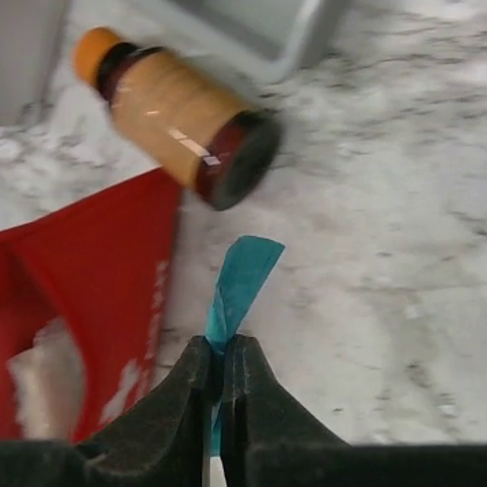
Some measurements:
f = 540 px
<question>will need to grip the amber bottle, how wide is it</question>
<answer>approximately 1.5 inches</answer>
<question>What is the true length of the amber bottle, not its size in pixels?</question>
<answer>approximately 4.0 inches</answer>
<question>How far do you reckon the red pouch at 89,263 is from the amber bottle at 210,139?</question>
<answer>approximately 2.7 inches</answer>
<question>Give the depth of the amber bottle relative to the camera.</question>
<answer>approximately 8.1 inches</answer>
